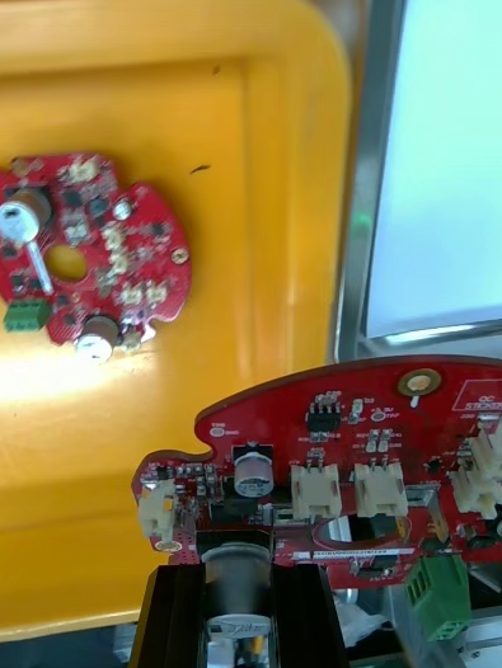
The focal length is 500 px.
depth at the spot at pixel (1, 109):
182 mm.
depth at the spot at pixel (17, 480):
298 mm.
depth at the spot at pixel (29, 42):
120 mm.
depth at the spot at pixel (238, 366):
272 mm.
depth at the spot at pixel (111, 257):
210 mm.
